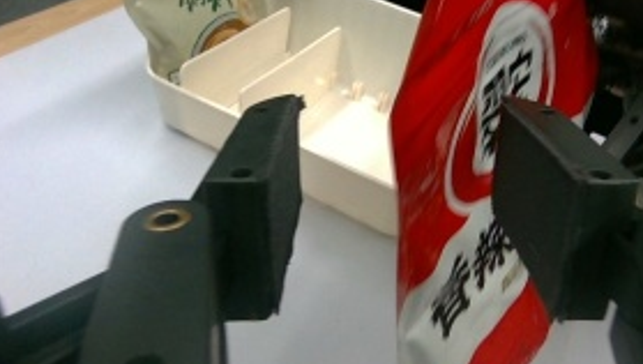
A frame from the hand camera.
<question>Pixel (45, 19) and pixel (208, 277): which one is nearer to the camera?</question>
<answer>pixel (208, 277)</answer>
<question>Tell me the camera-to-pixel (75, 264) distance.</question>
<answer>29.6 centimetres</answer>
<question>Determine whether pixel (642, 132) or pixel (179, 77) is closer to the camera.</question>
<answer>pixel (642, 132)</answer>
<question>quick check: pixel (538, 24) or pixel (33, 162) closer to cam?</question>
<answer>pixel (538, 24)</answer>
